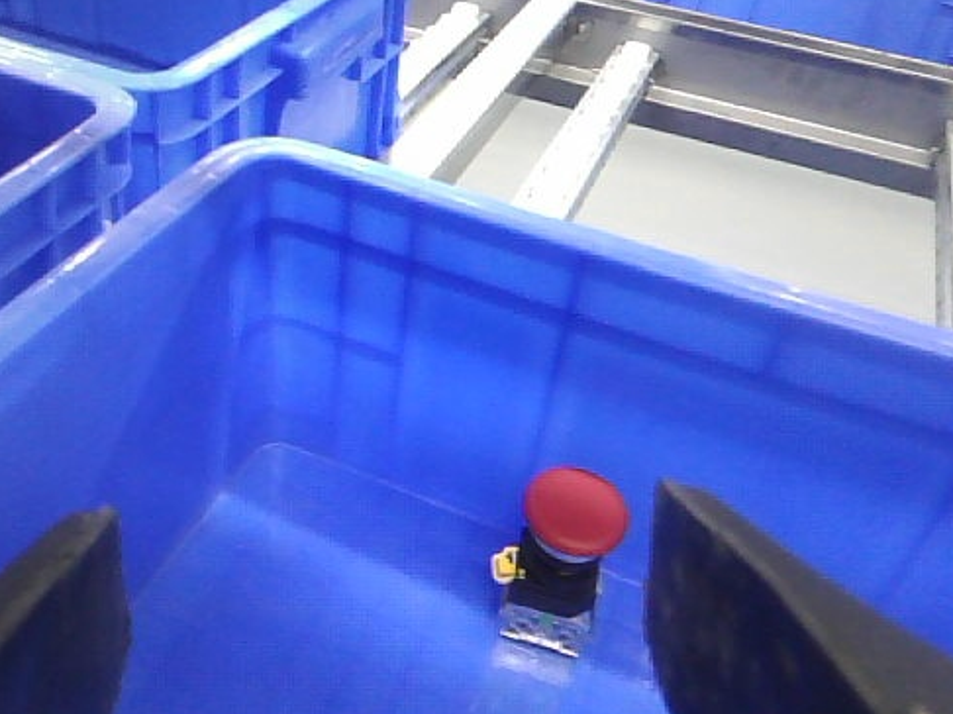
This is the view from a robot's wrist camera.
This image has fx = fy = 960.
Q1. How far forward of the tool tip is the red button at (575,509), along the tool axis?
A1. 7.8in.

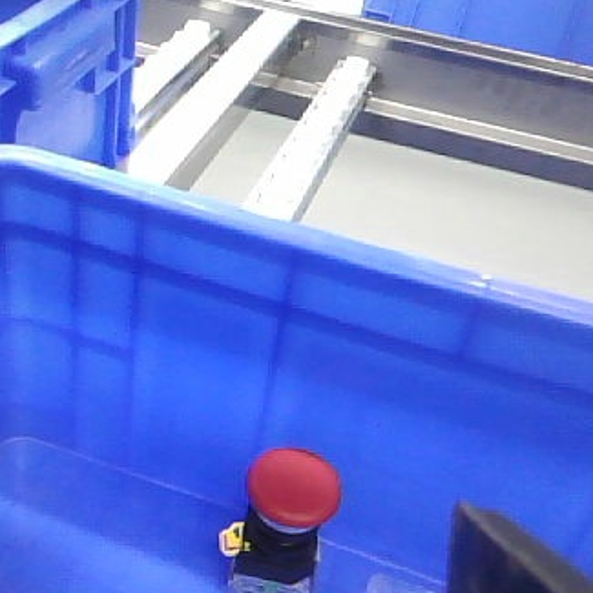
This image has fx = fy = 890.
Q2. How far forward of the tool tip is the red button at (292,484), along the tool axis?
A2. 8.1in.

